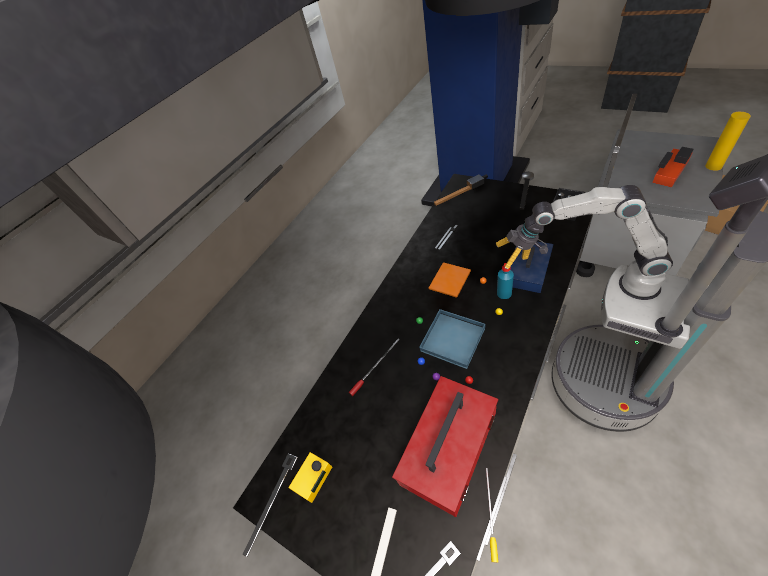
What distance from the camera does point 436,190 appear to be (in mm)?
3661

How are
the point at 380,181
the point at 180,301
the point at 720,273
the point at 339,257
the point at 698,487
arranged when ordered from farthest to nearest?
the point at 380,181, the point at 339,257, the point at 180,301, the point at 698,487, the point at 720,273

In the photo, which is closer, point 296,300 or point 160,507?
point 160,507

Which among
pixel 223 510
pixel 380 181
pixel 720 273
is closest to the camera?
pixel 720 273

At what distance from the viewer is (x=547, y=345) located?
163.8cm

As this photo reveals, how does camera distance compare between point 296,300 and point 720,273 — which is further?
point 296,300

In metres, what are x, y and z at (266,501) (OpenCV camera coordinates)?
(-0.445, 0.809, 1.460)

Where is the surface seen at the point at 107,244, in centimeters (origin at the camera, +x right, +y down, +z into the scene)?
(-170.3, -26.8, 237.3)

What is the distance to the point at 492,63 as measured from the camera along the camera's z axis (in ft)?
8.404

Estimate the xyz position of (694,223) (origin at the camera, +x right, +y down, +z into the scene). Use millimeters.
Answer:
(1714, -356, 2126)

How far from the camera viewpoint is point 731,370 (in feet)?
7.269

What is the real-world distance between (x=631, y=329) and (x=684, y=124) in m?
3.320

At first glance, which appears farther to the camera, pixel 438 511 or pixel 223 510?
pixel 223 510

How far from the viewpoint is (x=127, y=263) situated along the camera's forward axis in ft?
8.225

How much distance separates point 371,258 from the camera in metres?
3.342

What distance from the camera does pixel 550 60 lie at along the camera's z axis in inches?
191.03

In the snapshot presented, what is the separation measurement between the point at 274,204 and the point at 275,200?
38 millimetres

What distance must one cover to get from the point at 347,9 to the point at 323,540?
4.328 m

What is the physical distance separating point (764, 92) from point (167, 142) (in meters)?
5.230

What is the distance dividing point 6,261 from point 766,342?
423.8 cm

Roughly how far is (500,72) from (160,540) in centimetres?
365.5

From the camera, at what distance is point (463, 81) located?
2.746 metres

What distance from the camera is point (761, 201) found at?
984mm
